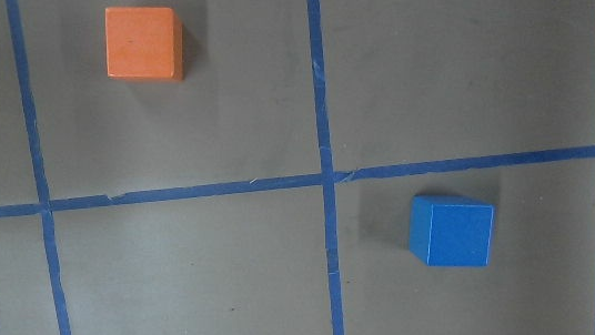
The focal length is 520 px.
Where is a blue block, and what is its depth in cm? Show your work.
Location: (451, 226)
Edges: (410, 230), (491, 232)
Span in the image = sqrt((491 - 410)^2 + (232 - 230)^2) = 81 px
Real span ≈ 6.4 cm
Depth = focal length * real span / span in the image = 520 * 6.4 / 81 = 41.1 cm
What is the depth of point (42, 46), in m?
0.42
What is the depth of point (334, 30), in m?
0.42
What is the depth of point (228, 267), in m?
0.46
